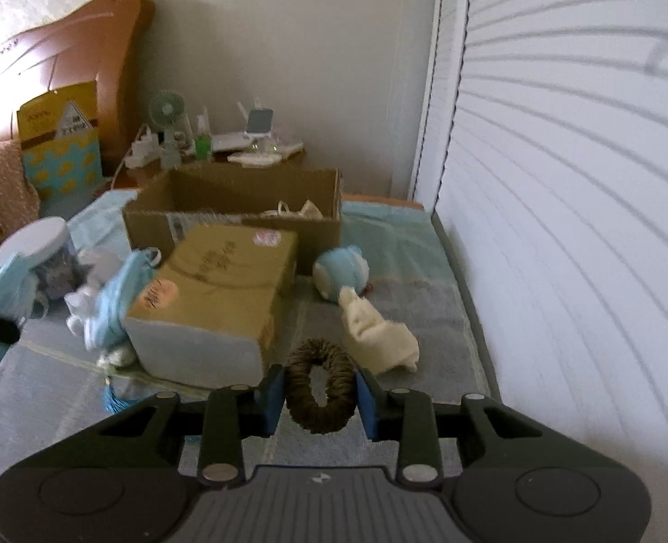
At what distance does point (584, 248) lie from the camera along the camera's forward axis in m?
0.161

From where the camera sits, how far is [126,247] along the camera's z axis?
367 millimetres

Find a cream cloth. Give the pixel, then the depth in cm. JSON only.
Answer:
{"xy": [378, 335], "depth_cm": 22.3}

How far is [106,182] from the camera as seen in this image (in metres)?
0.793

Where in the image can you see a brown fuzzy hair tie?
(319, 385)

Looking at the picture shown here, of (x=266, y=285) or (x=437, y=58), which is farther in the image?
(x=437, y=58)

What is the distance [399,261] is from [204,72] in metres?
0.927

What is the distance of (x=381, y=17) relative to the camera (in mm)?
760

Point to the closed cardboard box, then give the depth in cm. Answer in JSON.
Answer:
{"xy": [217, 298], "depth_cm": 20.8}

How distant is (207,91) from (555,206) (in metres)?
1.037

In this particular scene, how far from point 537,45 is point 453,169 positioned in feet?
0.843

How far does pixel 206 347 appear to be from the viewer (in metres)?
0.194

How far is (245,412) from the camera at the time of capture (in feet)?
0.282

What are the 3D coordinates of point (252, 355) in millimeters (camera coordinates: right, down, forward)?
(-48, 49, 192)

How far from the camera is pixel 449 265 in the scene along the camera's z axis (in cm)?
37.5

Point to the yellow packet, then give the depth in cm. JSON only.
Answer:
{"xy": [58, 117], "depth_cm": 61.3}

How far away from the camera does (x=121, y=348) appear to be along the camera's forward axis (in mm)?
204

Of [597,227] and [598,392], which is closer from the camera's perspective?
[598,392]

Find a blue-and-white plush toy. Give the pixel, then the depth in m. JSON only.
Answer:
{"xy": [340, 271], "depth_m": 0.284}

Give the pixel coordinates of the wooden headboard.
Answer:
[83,44]

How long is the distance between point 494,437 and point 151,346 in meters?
0.208

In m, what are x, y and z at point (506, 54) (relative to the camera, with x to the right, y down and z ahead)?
(0.176, -0.223, 0.259)
